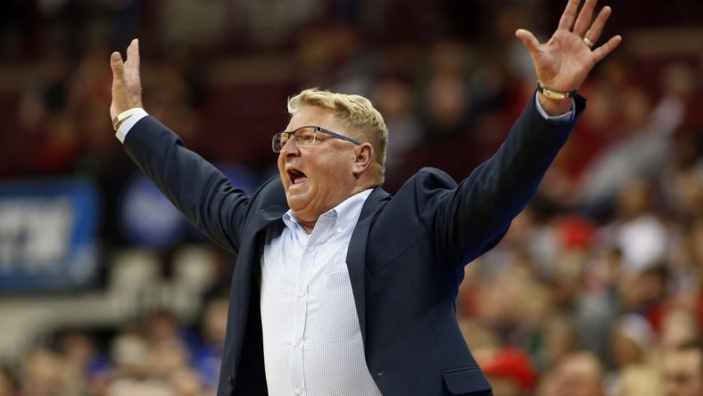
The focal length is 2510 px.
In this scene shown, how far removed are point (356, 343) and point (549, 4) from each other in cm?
1653

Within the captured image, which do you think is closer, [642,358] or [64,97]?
[642,358]

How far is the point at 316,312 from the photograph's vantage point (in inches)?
297

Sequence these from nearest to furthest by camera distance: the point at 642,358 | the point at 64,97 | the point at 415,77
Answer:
the point at 642,358
the point at 415,77
the point at 64,97

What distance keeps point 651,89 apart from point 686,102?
1373 millimetres

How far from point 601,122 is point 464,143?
192 centimetres

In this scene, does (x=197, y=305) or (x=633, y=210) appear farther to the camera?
(x=197, y=305)

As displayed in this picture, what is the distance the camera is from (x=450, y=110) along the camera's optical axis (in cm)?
2116

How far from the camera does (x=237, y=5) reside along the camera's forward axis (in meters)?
29.5

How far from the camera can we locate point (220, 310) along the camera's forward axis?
722 inches

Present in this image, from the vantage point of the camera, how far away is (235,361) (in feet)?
25.8

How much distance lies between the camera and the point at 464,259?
24.2ft

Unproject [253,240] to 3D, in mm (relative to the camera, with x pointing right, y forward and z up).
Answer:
(-311, 8000, -135)

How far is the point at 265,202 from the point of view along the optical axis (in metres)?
8.27

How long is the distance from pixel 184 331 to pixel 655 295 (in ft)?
21.4

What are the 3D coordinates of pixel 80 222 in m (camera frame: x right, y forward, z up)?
(-2.61, 24.20, -0.24)

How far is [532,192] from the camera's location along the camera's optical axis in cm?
696

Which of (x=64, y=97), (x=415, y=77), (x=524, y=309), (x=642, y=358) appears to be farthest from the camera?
(x=64, y=97)

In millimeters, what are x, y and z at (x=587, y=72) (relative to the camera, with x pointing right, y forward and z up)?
(650, 6918, 345)

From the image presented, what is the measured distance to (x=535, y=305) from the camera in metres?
15.7

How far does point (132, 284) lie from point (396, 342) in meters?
16.3

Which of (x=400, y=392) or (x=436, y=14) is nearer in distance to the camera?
(x=400, y=392)

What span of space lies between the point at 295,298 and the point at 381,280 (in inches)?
12.5
